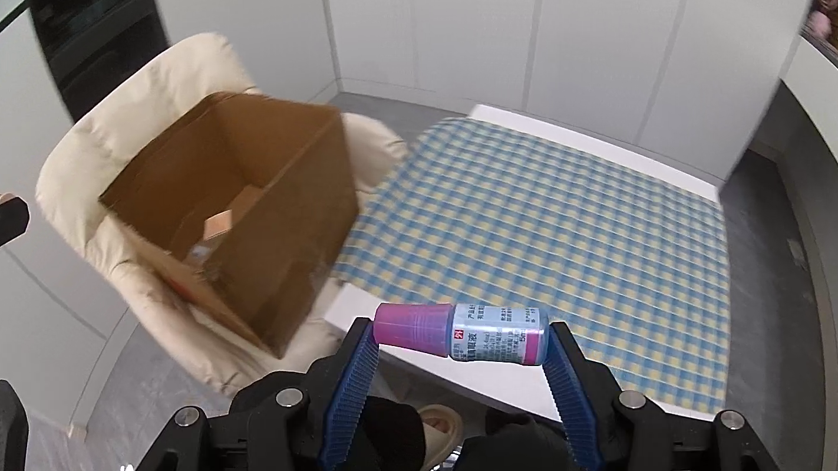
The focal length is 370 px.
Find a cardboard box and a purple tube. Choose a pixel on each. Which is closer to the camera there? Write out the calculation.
Cardboard box: pixel (270, 161), depth ≈ 56.8 cm
Purple tube: pixel (462, 332), depth ≈ 10.9 cm
Compare the depths: 10.9 < 56.8
Closer: purple tube
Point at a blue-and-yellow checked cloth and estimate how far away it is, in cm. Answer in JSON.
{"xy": [489, 215], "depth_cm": 55.7}
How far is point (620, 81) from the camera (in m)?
1.126
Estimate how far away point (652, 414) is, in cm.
6.4
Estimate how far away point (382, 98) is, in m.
1.594
